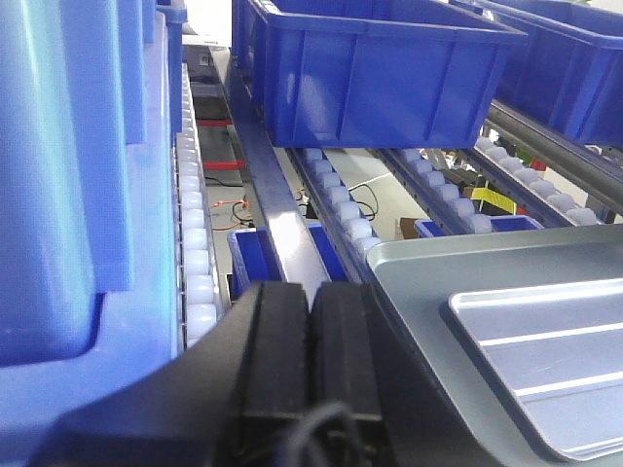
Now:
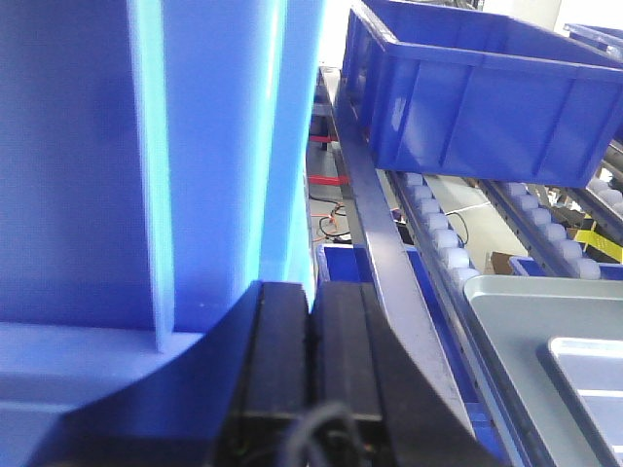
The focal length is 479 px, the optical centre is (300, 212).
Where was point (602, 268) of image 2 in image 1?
[493, 221]
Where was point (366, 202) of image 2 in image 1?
[265, 183]
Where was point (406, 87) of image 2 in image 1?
[294, 59]
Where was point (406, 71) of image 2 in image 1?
[292, 43]
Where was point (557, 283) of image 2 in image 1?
[453, 241]
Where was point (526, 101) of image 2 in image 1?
[411, 67]
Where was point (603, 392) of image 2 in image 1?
[502, 341]
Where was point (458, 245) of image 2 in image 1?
[361, 215]
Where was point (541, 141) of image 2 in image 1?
[429, 105]
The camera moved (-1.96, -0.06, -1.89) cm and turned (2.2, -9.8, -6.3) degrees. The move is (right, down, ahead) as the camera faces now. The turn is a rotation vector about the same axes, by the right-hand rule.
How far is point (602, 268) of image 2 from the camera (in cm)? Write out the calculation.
Match in image 1: (493, 221)
Lens distortion: small
With the camera's turn undone = (493, 221) rotated by (-2.2, 9.8, 6.3) degrees = (593, 269)
Disparity in x = 593 - 602 = -9 px, too small to triangulate
Depth by eye ≈ 53.7 cm
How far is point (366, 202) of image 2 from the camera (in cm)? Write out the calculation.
Match in image 1: (265, 183)
Lens distortion: small
With the camera's turn undone = (265, 183) rotated by (-2.2, 9.8, 6.3) degrees = (349, 202)
Disparity in x = 349 - 366 = -17 px
Pixels from centre = 349 - 300 = 49 px
Depth = (focal length · move right - pixels from centre · move ahead) / disparity = (479 · (-1.96) - 49 · (-1.89)) / (-17) = (-938.84 - (-92.61)) / (-17) = -846.23 / (-17) = 49.8 cm
